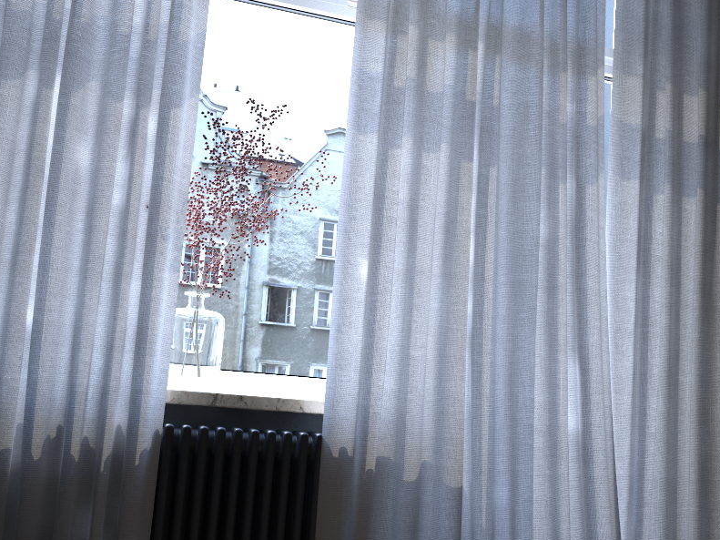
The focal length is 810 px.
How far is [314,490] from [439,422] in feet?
1.33

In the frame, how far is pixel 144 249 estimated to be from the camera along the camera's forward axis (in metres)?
2.17

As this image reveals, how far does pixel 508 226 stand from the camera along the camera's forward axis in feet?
8.14

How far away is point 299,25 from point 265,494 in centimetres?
157

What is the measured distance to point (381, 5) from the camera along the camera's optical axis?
246 centimetres

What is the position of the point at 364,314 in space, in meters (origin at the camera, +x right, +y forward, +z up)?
(0.01, 2.31, -0.13)

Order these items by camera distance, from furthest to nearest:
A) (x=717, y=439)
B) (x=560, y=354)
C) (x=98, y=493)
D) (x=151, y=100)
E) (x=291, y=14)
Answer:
(x=291, y=14)
(x=717, y=439)
(x=560, y=354)
(x=151, y=100)
(x=98, y=493)

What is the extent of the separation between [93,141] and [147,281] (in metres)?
0.41

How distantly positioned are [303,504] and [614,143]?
1515 millimetres

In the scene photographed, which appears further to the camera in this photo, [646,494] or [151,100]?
[646,494]

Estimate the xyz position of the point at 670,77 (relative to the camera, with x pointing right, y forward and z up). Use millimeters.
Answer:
(1048, 2744, 647)

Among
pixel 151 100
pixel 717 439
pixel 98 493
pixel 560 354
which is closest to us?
pixel 98 493

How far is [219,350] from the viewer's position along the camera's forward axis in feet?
7.75

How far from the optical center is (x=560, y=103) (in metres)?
2.53

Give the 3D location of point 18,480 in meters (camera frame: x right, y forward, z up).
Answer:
(-0.85, 1.99, -0.52)

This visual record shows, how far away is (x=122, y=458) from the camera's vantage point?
208 cm

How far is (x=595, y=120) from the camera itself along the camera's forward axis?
2581 mm

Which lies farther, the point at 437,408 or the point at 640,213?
the point at 640,213

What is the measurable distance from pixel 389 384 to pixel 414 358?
0.11m

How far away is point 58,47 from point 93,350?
2.60 ft

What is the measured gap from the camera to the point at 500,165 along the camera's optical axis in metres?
2.50

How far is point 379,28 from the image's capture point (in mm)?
2446

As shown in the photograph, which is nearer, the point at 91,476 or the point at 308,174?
the point at 91,476
